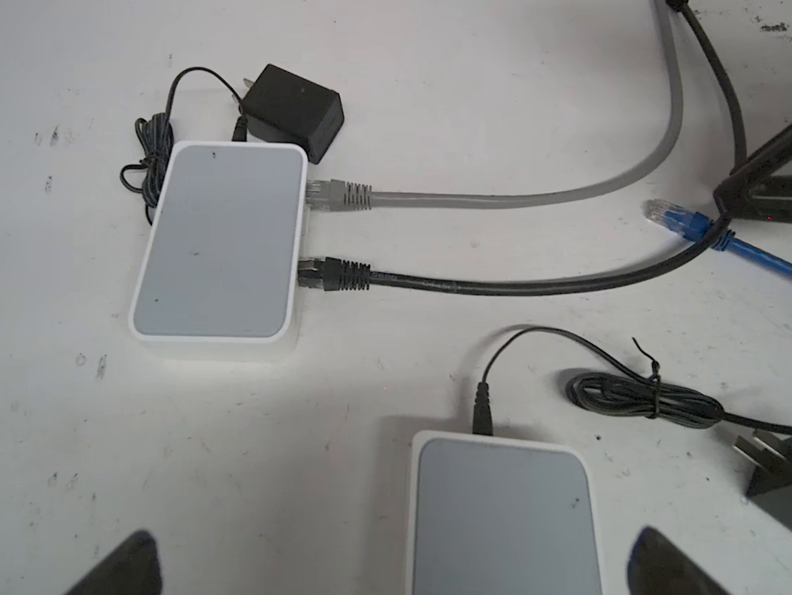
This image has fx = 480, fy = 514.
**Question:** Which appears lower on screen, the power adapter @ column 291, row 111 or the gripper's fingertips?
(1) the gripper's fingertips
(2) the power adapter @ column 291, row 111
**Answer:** 1

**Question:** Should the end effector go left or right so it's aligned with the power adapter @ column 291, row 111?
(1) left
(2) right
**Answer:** 1

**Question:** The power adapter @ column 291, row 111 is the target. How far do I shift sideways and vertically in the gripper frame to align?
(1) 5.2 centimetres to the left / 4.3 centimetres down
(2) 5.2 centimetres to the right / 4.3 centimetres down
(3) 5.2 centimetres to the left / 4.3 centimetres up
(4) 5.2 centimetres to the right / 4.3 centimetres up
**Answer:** 3

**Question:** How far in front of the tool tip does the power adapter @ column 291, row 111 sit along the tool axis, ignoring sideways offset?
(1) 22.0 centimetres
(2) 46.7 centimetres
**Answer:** 1

